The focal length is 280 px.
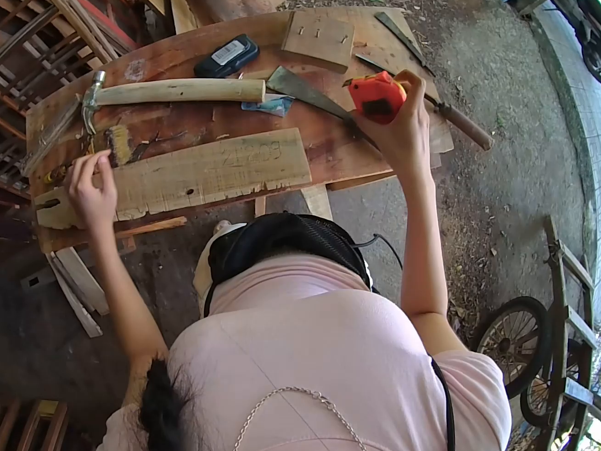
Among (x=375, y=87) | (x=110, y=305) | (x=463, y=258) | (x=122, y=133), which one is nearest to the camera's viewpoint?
(x=375, y=87)

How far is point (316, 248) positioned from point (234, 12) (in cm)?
112.6

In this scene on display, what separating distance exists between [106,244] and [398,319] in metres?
0.37

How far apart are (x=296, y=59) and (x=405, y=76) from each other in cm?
20.5

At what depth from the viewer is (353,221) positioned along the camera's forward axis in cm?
134.7

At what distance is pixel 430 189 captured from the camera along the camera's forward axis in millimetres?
308

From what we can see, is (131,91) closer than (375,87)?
No

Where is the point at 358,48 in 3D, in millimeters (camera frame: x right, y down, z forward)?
(115, -309, 419)

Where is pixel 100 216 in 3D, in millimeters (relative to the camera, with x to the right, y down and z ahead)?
(-270, -16, 312)

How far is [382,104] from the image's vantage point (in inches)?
11.99

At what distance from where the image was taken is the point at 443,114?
43.5 centimetres

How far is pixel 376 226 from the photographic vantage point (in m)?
1.39

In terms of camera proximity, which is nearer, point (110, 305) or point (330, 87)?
point (110, 305)

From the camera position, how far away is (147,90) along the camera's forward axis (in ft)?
1.15

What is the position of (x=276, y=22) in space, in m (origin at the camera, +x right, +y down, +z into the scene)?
(-0.025, -0.357, 0.399)

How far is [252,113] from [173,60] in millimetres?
176

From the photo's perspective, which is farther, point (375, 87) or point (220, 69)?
point (220, 69)

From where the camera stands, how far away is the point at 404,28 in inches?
16.59

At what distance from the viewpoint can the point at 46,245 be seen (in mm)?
375

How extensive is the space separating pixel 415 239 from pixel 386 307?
0.455 ft

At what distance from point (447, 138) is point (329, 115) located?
227 millimetres

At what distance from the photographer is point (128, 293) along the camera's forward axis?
0.33m

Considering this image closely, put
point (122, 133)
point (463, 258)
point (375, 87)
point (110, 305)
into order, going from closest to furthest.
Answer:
point (375, 87)
point (110, 305)
point (122, 133)
point (463, 258)
